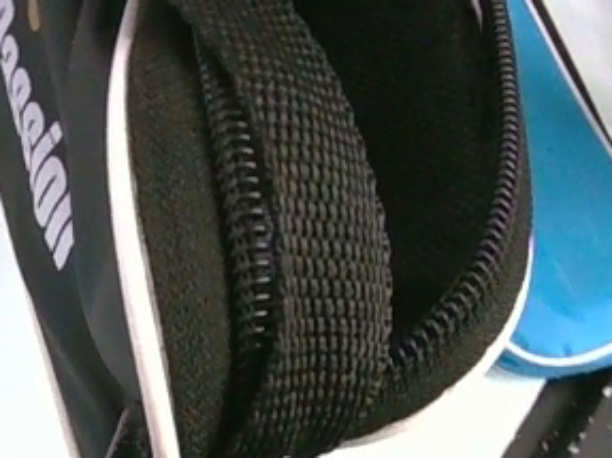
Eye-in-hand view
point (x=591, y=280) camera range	366 millimeters
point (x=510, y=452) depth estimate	346 millimeters
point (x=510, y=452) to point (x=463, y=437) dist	21 millimeters
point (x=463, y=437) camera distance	344 millimeters
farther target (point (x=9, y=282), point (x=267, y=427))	point (x=9, y=282)
